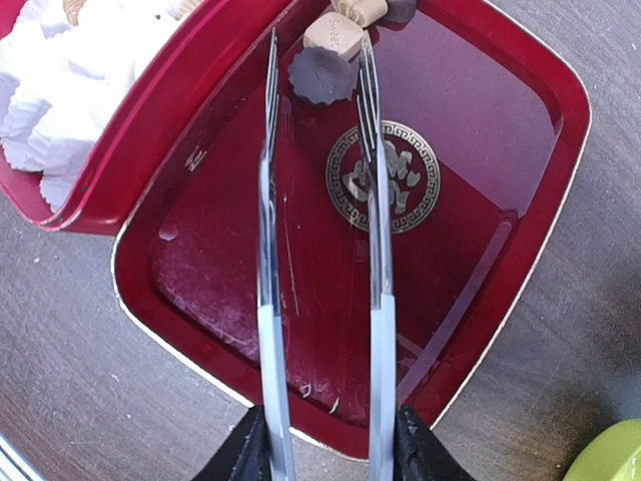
Measured in 3D, the distance from the surface at (46, 285) to the surface at (562, 273) is 30 cm.
Out of the surface at (562, 273) and the surface at (102, 228), the one further from the camera is the surface at (562, 273).
The z-distance from the camera to the surface at (531, 210) is 16 cm.
Looking through the camera, the surface at (46, 285) is about 15 cm away.
The photo places the surface at (600, 301) at a depth of 16 cm.
The real-world distance between the surface at (247, 261) and the surface at (531, 210) is approximately 15 cm.
